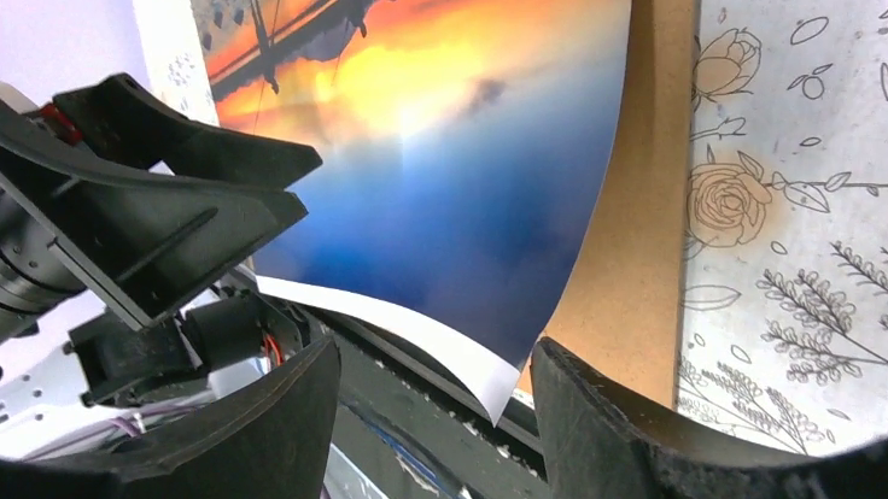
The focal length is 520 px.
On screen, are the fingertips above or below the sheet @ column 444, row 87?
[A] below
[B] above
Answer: A
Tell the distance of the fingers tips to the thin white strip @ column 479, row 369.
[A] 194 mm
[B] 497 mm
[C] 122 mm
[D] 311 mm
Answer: C
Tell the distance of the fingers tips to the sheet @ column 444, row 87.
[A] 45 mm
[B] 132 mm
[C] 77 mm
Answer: B
